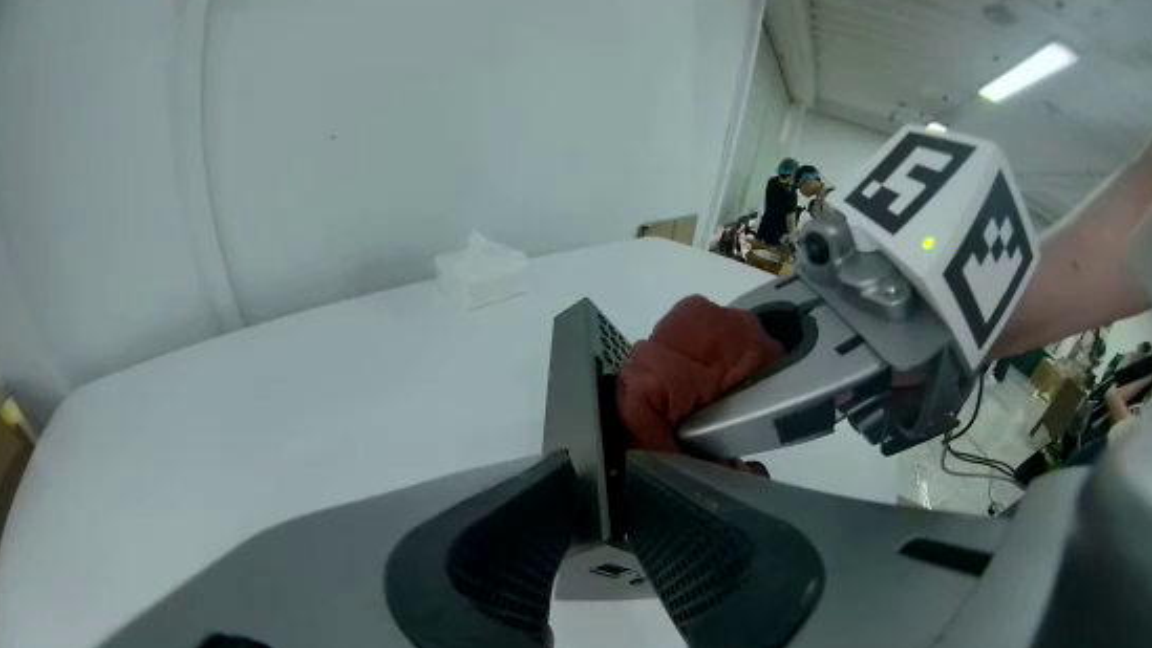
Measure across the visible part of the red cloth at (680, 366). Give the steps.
True size ≈ 4.1 cm
Edges: (653, 336), (712, 402)
Apparent size = √((712 − 653)² + (402 − 336)²) = 89 px
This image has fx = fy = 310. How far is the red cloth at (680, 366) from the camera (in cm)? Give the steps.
Depth = focal length × true size ÷ apparent size = 310 × 4.1 ÷ 89 = 14.3 cm
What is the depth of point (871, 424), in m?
0.13
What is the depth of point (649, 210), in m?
1.12
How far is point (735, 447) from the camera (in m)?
0.13
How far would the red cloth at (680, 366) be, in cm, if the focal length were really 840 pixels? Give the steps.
Depth = focal length × true size ÷ apparent size = 840 × 4.1 ÷ 89 = 38.7 cm
